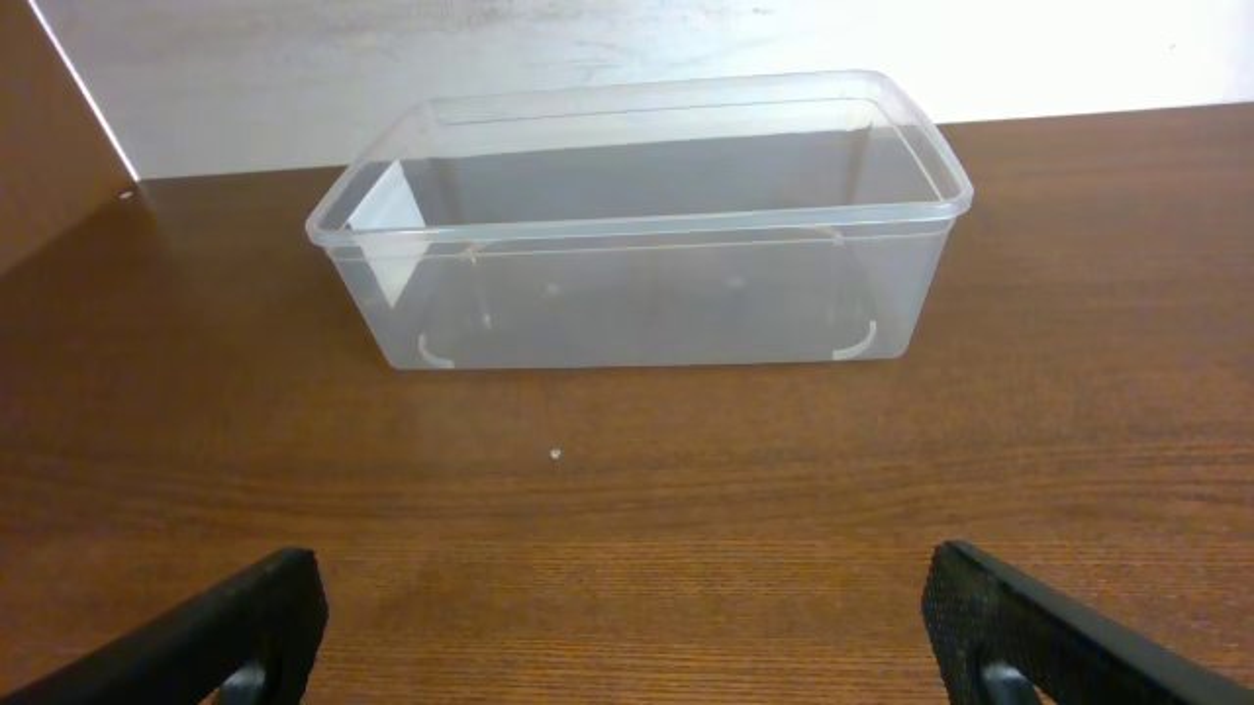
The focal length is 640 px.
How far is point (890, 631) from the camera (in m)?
0.236
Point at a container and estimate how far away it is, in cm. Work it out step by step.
Position in the image: (690, 222)
Edge pixels: (317, 244), (964, 210)
Size in the image = √((964 − 317)² + (244 − 210)²) = 648 px
Physical size ≈ 30.5 cm
Distance = focal length × physical size ÷ size in the image = 640 × 30.5 ÷ 648 = 30.1 cm
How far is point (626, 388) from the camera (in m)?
0.349
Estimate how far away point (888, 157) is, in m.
0.374
